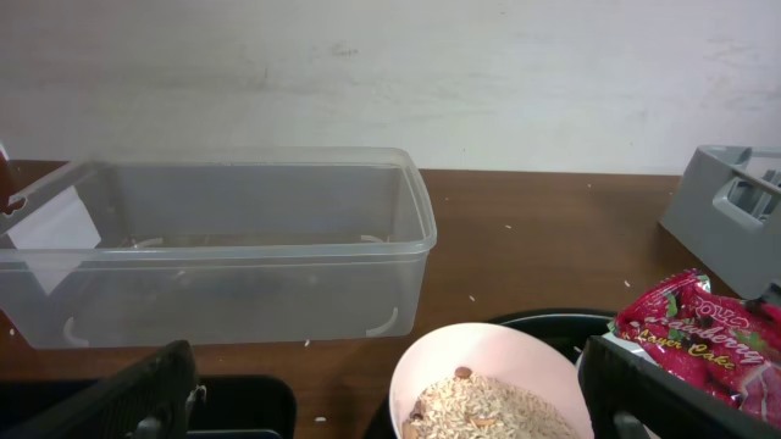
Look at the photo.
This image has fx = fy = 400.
claw tip to the red wrapper at 705,334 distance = 0.174 meters
